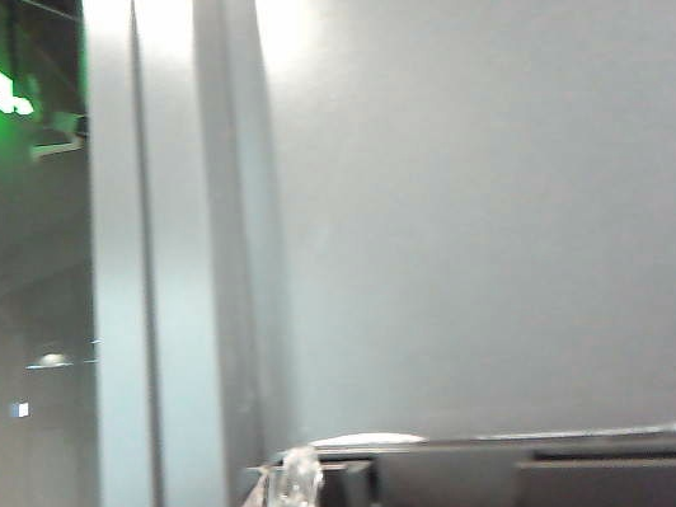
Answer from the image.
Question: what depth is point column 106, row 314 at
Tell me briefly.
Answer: 15.4cm.

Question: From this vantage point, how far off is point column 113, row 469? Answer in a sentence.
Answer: It's roughly 14.7cm from the lens.

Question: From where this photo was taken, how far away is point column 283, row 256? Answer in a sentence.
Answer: I'd estimate 14.3cm.

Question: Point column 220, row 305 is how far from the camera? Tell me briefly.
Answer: 14.0cm, roughly.

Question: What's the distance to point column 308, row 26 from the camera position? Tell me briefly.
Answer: Approximately 15.0cm.

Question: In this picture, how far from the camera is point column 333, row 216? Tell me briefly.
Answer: Depth: 13.9cm.

